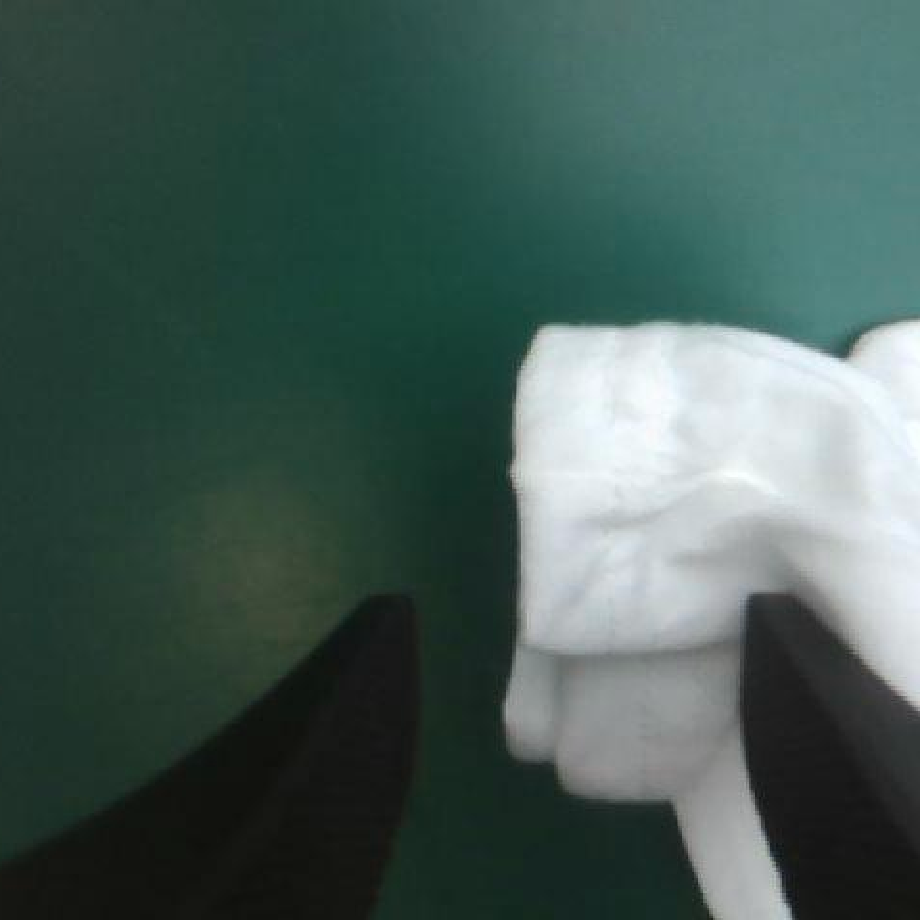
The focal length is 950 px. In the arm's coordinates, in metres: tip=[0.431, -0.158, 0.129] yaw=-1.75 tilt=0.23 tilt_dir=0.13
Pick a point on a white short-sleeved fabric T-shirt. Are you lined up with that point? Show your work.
White short-sleeved fabric T-shirt: at (700, 556)
Going straight down, the gripper lands at: (591, 644)
Error right in the picture ≈ 0.014 m
Error up in the picture ≈ 0.012 m
Picture right, in the arm's axes = (cos(yaw), sin(yaw)) = (cos(-1.75), sin(-1.75)) = (-0.178, -0.984)
Picture up, in the arm's axes = (-sin(yaw), cos(yaw)) = (0.984, -0.178)
Move = error right * picture right + error up * picture up = 0.014 * (-0.178, -0.984) + 0.012 * (0.984, -0.178) = (0.009, -0.016) m
New position = tip + move = (0.431, -0.158) + (0.009, -0.016) = (0.440, -0.174) m
Distance to move = sqrt(0.009^2 + (-0.016)^2) = 0.018 m
Lined up (within 0.02 m)? 0.018 < 0.02, so yes
